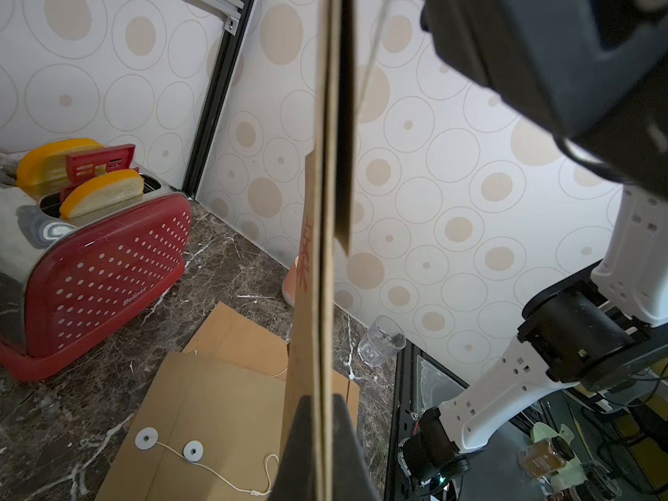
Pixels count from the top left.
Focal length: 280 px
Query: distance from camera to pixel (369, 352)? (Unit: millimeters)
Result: 679 mm
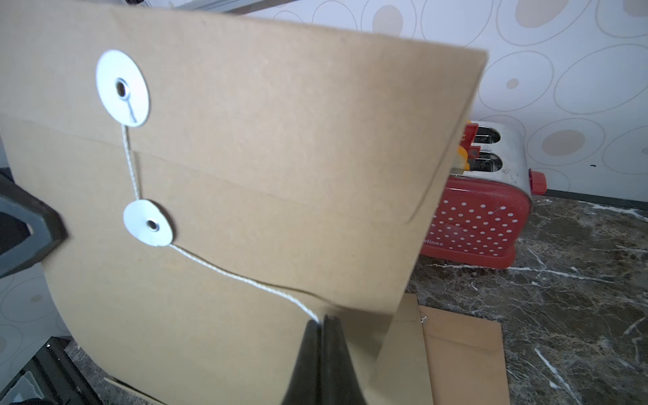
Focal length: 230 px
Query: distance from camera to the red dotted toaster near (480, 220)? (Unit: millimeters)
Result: 349 mm
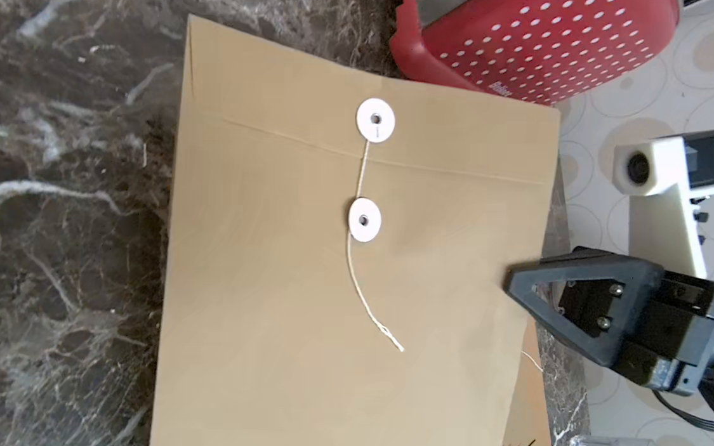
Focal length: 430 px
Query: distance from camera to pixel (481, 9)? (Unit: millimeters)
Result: 378 mm
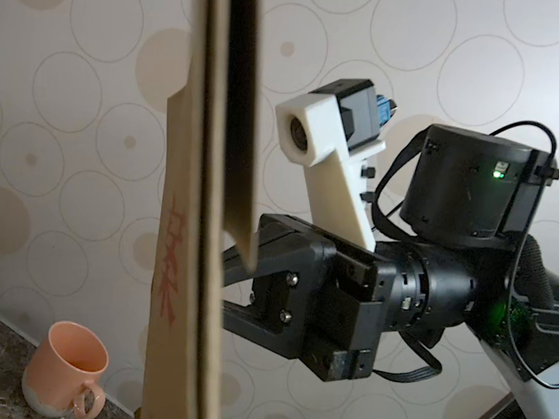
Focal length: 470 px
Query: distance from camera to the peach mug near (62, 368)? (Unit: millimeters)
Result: 531 mm
